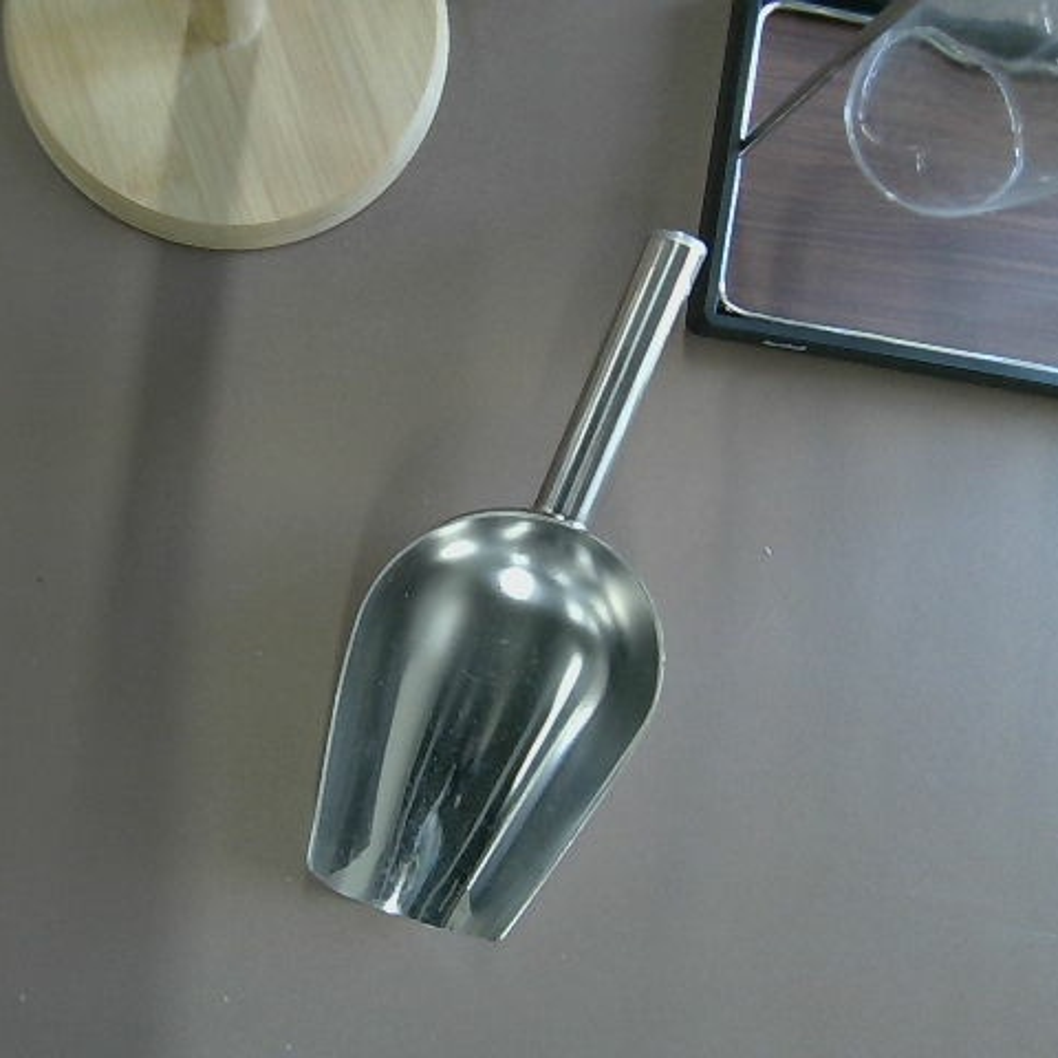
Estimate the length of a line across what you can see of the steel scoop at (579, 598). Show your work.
Physical span ~ 7.6 cm
Edge pixels: (443, 526), (659, 640)
Span in the image = sqrt((659 - 443)**2 + (640 - 526)**2) = 244 px
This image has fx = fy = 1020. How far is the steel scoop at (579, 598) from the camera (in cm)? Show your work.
Depth = focal length * physical span / span in the image = 1020 * 7.6 / 244 = 31.8 cm
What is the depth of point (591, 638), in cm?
32.5
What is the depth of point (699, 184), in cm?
36.6
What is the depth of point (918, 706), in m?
0.366
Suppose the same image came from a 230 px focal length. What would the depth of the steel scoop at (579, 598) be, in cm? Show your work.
Depth = focal length * physical span / span in the image = 230 * 7.6 / 244 = 7.2 cm
